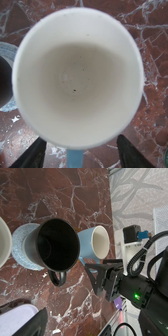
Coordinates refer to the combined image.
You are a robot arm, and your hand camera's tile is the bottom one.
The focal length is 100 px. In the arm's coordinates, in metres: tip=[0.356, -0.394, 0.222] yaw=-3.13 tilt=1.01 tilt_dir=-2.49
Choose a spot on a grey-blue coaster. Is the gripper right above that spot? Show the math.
Grey-blue coaster: at (18, 252)
Where the gripper would land: (19, 285)
Offset right in the image ≈ -0.007 m
Offset up in the image ≈ 0.068 m
Image right, in the arm's axes = (cos(yaw), sin(yaw)) = (cos(-3.13), sin(-3.13)) = (-1.000, -0.012)
Image up, in the arm's axes = (-sin(yaw), cos(yaw)) = (0.012, -1.000)
Move = offset right · image right + offset up · image up = -0.007 · (-1.000, -0.012) + 0.068 · (0.012, -1.000) = (0.008, -0.068) m
Goal = tip + move = (0.356, -0.394) + (0.008, -0.068) = (0.364, -0.462) m
Length of the move = √(0.008² + (-0.068)²) = 0.068 m
Lined up (within 0.02 m)? 0.068 ≥ 0.02, so no
